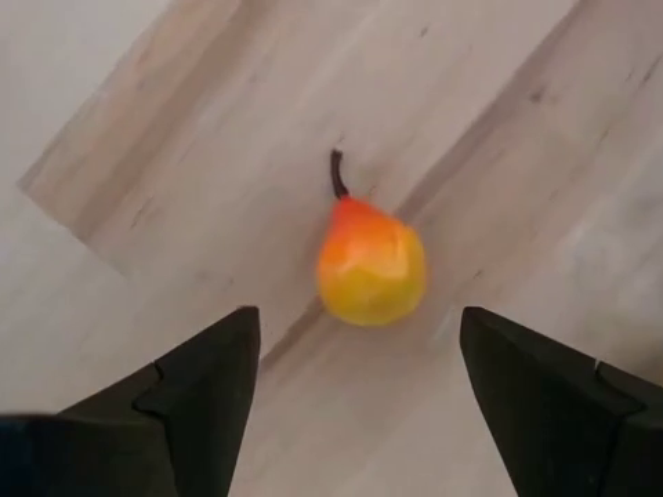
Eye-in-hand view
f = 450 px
1. The small orange-red pear-shaped fruit vs. the dark stem — which is nearer the gripper? Answer in a sentence.
Of the small orange-red pear-shaped fruit and the dark stem, the manipulator's fingertips sit nearer to the small orange-red pear-shaped fruit.
